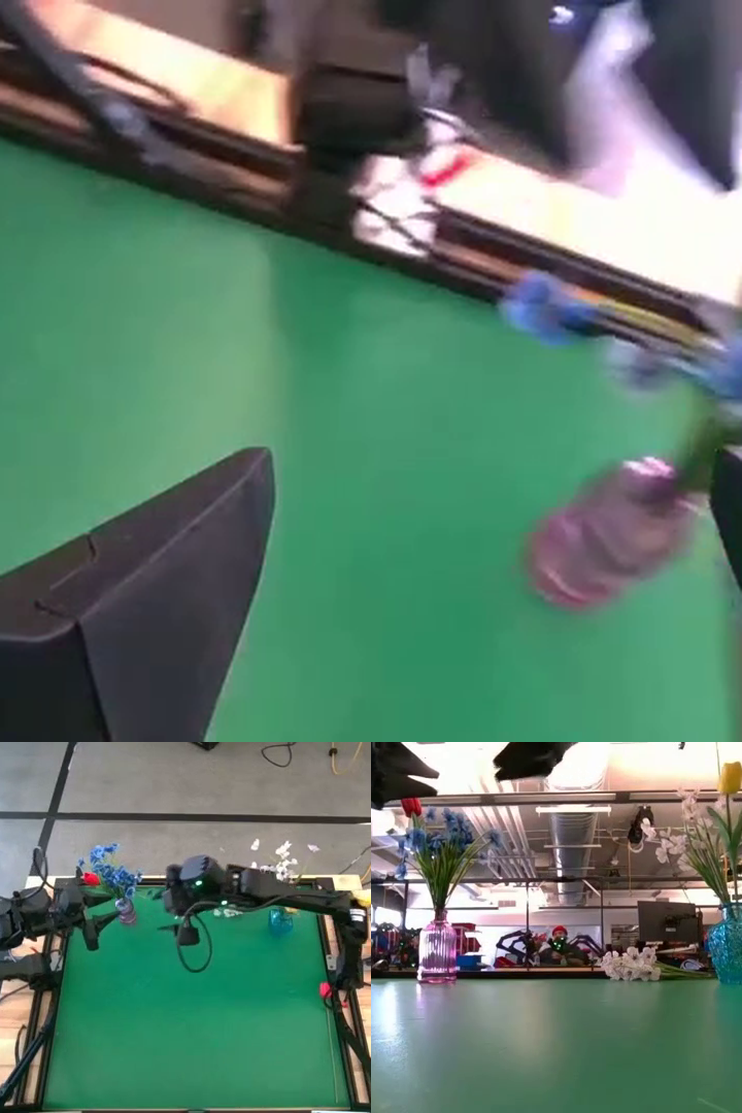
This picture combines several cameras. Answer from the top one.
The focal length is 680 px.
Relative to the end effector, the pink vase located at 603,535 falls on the right.
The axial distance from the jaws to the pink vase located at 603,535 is 8.7 inches.
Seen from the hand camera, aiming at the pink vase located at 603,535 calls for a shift down.
